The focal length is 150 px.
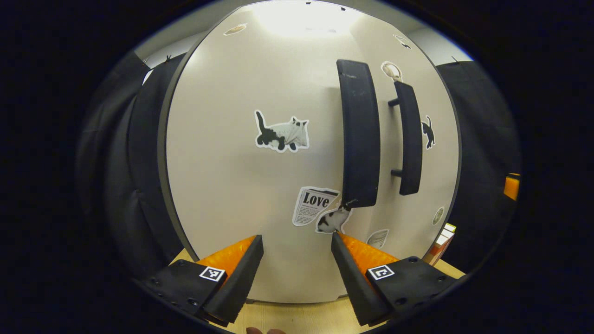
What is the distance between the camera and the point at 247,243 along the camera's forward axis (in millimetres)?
123

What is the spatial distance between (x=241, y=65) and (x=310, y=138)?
136mm

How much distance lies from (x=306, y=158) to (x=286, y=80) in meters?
0.102

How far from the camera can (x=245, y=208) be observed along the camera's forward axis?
15.3 centimetres

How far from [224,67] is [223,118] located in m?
0.084

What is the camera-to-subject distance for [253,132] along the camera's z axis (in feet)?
0.468

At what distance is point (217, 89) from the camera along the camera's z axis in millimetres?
133

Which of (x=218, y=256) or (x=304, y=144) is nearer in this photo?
(x=218, y=256)

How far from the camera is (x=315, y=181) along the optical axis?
0.500 ft

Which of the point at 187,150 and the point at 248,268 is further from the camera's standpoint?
the point at 187,150

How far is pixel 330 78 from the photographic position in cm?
13.7

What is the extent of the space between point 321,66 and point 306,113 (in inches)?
2.98

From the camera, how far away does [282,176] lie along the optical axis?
15.0cm

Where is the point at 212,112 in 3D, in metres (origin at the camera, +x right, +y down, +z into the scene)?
(-0.096, -0.072, 0.137)

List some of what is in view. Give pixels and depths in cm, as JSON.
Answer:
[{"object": "newspaper sticker", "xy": [311, 205], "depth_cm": 15.5}, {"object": "cat sticker", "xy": [282, 133], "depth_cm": 14.4}]

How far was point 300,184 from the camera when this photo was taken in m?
0.152

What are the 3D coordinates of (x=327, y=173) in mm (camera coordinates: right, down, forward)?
(32, 6, 152)
